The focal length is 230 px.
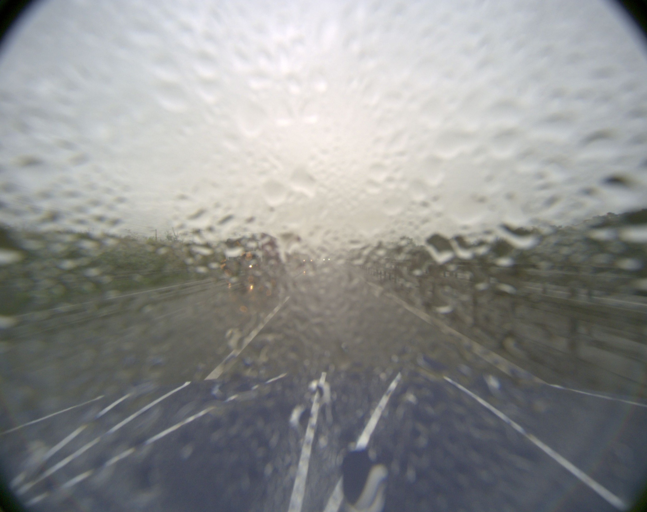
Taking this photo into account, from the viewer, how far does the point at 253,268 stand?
19.2m

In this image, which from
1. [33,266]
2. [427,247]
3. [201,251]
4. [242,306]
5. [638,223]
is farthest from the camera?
[427,247]

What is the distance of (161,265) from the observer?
2143 centimetres

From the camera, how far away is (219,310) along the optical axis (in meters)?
7.21

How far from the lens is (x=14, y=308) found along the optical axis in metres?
8.64

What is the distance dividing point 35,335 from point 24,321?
8.51 feet

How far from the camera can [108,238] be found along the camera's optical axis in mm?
21698

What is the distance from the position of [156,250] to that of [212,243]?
1589 cm

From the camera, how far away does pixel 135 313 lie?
6.97m

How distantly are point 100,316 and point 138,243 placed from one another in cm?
2185

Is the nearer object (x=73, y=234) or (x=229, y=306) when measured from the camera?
(x=229, y=306)

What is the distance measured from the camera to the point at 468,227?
7.85 feet

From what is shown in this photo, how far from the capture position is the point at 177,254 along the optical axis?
2755cm

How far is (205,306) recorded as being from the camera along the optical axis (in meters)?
7.73

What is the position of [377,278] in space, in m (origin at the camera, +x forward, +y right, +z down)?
(16.17, 3.71, 1.42)

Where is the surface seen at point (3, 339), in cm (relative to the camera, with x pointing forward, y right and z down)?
(505, -713, 180)

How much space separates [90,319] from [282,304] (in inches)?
215

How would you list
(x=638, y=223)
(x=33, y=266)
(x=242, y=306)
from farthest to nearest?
(x=638, y=223) > (x=33, y=266) > (x=242, y=306)

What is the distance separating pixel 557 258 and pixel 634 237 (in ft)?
25.4

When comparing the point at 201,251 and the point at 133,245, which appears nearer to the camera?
the point at 133,245

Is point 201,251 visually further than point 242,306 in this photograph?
Yes

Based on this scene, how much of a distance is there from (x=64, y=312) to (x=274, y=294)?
6.90 meters

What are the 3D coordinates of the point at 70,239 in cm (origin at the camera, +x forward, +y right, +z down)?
(1593, -1781, -132)
